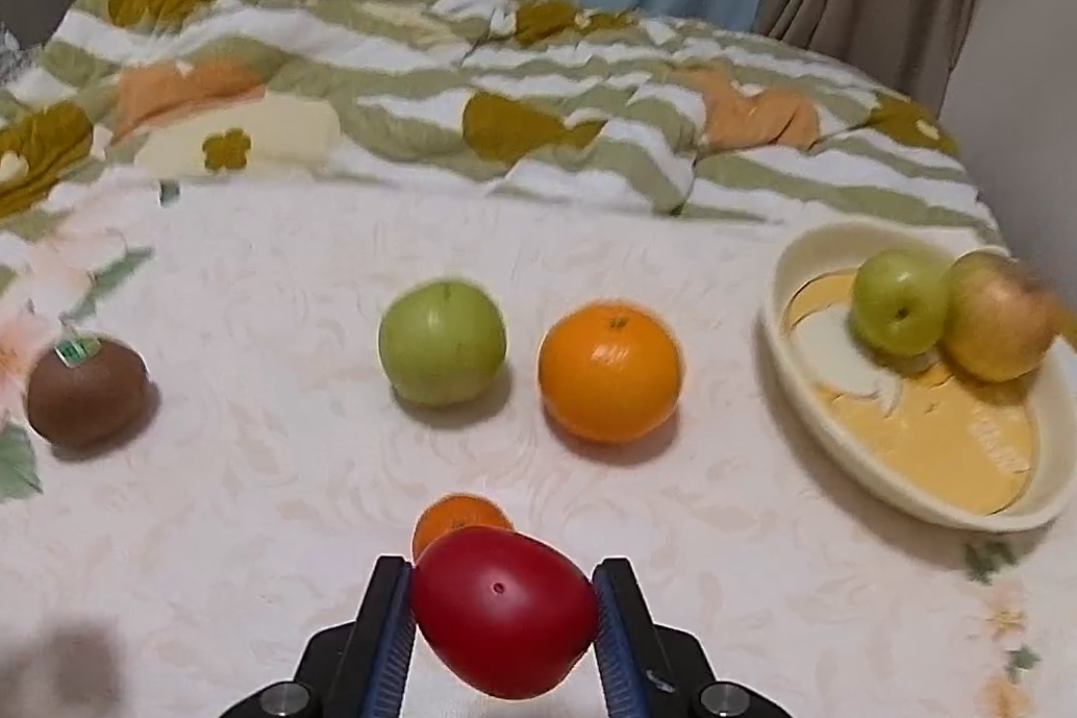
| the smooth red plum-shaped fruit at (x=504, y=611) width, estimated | 0.034 m |
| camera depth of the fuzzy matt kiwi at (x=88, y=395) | 0.238 m |
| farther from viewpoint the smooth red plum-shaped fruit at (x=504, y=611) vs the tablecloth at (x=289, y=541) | the tablecloth |
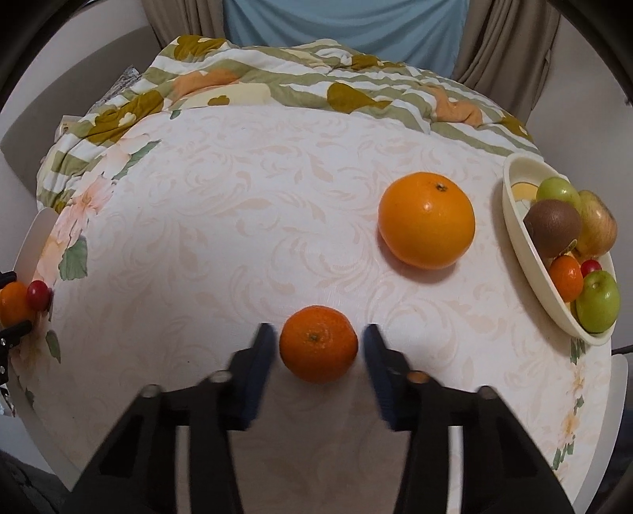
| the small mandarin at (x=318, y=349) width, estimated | 0.034 m |
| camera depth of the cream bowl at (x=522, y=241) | 0.121 m |
